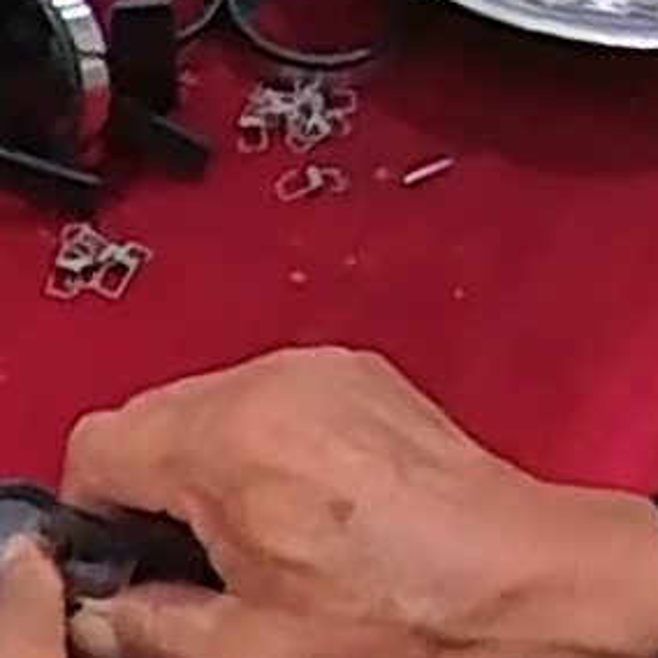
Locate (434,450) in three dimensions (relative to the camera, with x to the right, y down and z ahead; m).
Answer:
(0.027, 0.031, 0.417)

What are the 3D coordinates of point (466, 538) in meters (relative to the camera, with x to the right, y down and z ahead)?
(0.033, 0.051, 0.400)

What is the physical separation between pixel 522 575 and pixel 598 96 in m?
0.22

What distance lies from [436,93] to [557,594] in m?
0.23

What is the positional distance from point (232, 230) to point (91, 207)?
0.05 m

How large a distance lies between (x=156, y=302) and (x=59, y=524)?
0.398 ft

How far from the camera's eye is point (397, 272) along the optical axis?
1.835 feet

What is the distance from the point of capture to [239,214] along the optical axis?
56.3 cm

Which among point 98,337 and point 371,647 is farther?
point 98,337

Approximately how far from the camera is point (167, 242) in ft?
1.82

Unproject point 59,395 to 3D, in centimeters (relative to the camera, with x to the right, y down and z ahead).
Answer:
(-8.7, 2.1, 52.6)

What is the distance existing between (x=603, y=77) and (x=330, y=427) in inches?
8.12

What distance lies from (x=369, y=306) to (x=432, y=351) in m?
0.03

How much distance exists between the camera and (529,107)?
1.886 feet

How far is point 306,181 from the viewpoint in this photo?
56.6 cm

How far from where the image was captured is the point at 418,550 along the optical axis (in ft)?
1.30

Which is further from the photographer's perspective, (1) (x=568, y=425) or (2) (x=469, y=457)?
(1) (x=568, y=425)

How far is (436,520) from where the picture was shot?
0.40 m

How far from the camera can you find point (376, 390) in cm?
42.7

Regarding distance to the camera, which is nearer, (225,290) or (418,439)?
(418,439)

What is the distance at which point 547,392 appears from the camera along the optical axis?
0.55 m
